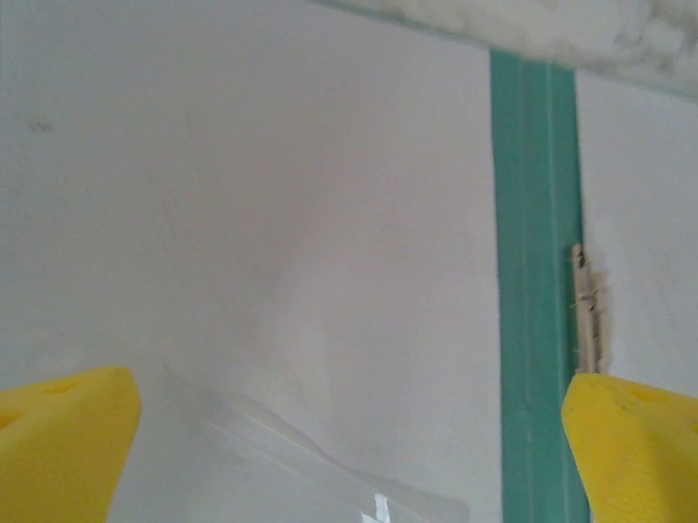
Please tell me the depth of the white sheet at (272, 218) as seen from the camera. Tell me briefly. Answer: Maybe 7.1 inches.
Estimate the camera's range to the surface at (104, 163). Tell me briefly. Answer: About 6.4 inches.
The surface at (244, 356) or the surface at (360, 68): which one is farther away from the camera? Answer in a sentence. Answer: The more distant is the surface at (360, 68).
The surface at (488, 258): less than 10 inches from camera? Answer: Yes
